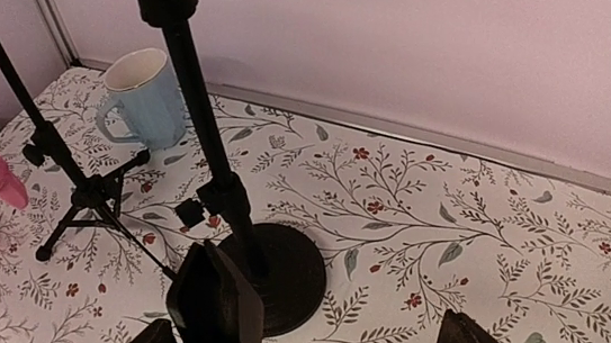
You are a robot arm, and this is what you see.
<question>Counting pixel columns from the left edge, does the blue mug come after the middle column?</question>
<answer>no</answer>
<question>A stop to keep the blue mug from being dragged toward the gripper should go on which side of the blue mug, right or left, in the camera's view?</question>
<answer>right</answer>
